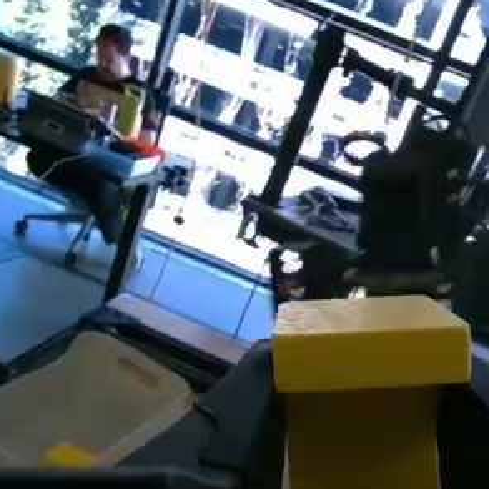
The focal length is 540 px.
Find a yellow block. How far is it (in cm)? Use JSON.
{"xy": [376, 341], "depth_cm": 8.0}
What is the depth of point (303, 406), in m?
0.088
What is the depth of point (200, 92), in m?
3.331
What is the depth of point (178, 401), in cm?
54.3
